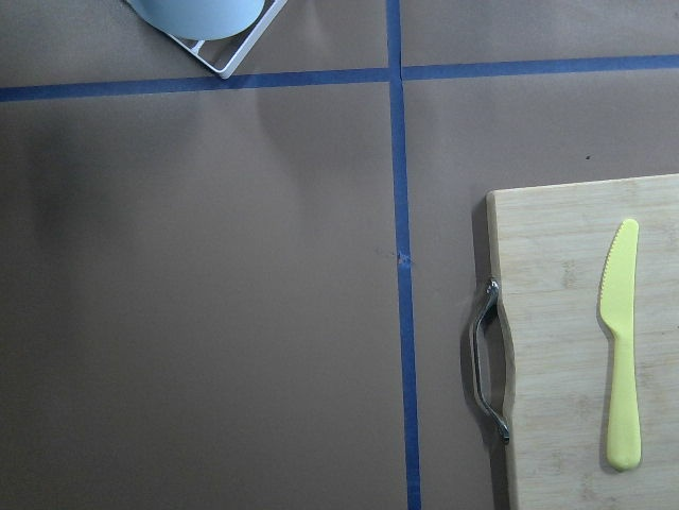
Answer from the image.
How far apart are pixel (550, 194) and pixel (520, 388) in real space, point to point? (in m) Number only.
0.138

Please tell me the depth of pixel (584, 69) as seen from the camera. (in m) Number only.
0.359

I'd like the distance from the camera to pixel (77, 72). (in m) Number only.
0.360

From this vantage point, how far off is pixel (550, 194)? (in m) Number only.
0.348

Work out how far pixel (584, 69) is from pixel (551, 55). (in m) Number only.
0.026

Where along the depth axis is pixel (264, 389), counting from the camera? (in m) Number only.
0.363

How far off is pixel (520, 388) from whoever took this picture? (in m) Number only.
0.350

